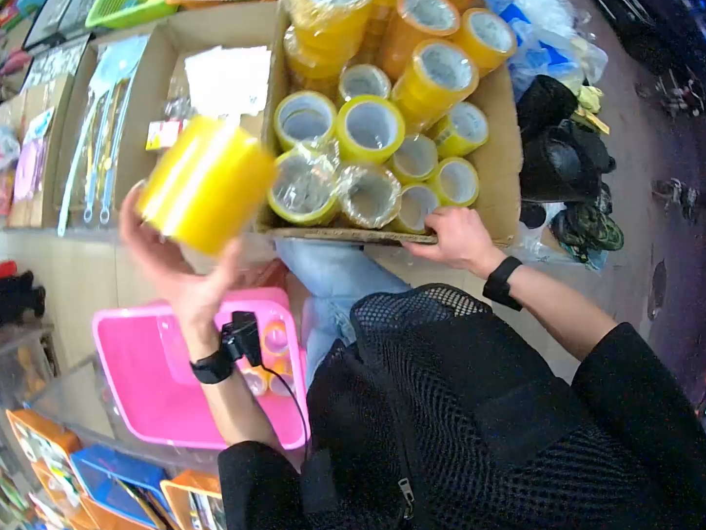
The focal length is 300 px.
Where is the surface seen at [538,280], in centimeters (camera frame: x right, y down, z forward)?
(22.0, 1.8, 30.8)

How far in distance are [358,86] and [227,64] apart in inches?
11.13

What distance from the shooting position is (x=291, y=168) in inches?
13.77

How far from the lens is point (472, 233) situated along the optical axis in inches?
15.14

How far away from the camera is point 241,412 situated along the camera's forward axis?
30.9 cm

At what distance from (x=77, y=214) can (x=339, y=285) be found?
0.633 m

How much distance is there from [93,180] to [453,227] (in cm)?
67.0

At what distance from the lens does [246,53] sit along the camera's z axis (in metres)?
0.486

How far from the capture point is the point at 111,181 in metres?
0.423

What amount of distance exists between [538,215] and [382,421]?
0.554 m

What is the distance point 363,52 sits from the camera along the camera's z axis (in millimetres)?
504

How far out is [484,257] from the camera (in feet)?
1.254

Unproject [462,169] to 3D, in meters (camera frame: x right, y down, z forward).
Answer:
(0.218, -0.183, 0.542)

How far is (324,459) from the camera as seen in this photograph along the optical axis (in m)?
0.304

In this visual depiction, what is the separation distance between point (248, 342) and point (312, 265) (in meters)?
0.300

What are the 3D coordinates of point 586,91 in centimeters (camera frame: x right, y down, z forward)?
(61.7, -43.2, 49.7)

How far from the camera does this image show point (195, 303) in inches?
9.36
